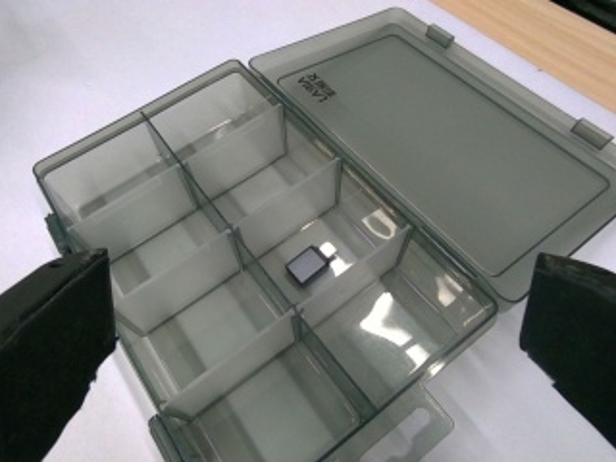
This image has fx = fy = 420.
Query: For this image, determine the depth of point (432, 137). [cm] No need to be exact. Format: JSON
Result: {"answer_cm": 26}
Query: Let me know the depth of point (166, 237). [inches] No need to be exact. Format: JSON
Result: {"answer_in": 9}
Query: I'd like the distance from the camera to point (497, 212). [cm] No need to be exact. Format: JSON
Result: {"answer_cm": 23}
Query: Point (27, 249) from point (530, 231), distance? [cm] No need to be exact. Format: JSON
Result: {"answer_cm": 28}
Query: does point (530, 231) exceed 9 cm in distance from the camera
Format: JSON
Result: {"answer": true}
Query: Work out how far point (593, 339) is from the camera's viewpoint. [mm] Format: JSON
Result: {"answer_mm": 74}
